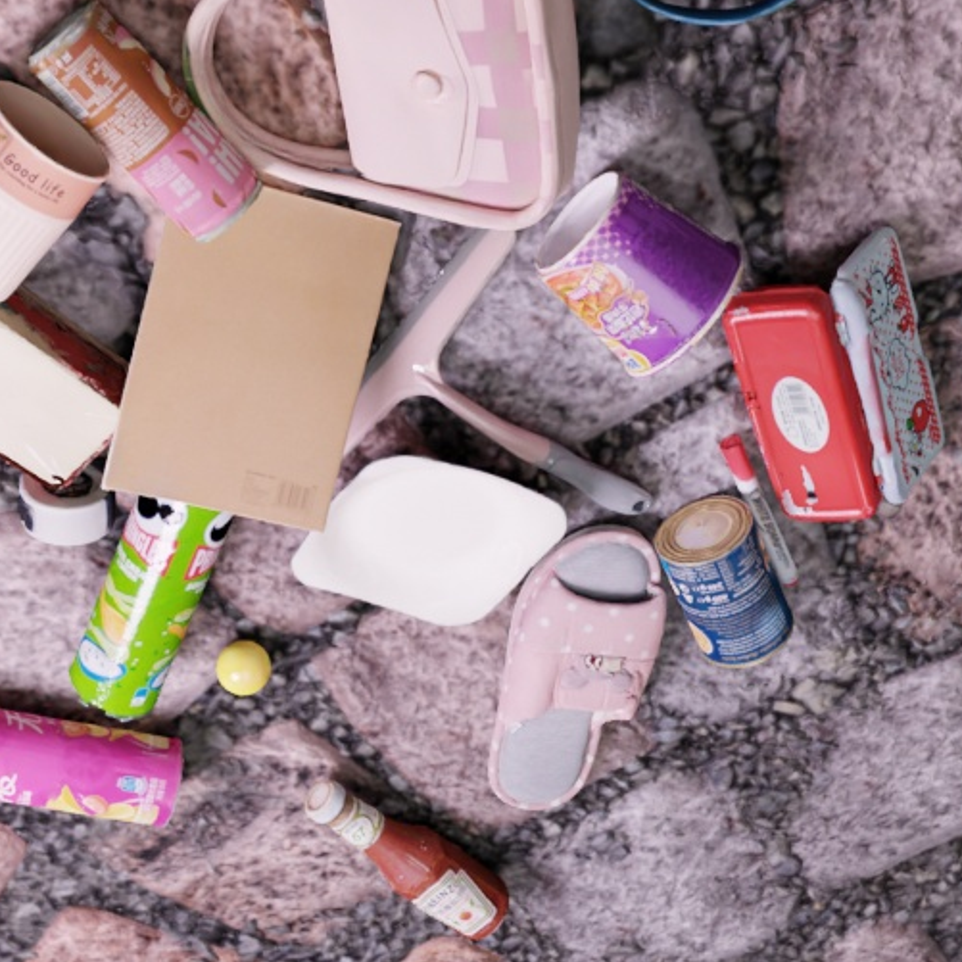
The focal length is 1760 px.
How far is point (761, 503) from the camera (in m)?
1.306
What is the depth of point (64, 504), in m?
1.173
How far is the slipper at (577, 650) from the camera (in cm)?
135.5
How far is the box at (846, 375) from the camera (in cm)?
124.5
